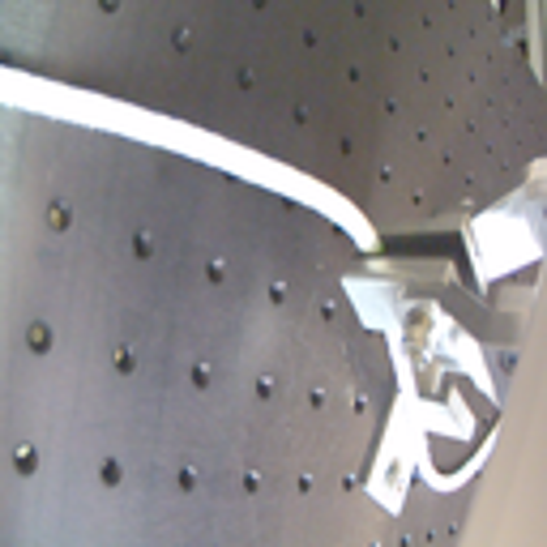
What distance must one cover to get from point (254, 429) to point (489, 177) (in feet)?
0.63

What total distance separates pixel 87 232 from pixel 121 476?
0.05 meters

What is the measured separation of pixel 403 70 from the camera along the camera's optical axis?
0.20 meters

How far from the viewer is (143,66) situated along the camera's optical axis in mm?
122

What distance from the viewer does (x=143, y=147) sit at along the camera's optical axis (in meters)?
0.12

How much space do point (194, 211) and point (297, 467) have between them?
0.256 ft

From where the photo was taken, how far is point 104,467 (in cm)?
11.9

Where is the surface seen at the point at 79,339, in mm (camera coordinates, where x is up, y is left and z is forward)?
(-13, 51, 112)

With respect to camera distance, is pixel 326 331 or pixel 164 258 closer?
pixel 164 258

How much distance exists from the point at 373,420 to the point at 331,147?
0.09 meters

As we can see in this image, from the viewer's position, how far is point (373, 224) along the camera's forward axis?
0.18 meters

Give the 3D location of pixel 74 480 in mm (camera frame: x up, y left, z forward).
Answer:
(-42, 53, 110)

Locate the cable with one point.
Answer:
(194, 143)

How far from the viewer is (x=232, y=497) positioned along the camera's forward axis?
140mm

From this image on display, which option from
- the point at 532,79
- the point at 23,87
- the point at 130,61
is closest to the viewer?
the point at 23,87

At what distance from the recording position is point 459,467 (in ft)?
0.75

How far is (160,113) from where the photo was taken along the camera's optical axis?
126mm

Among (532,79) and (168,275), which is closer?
(168,275)
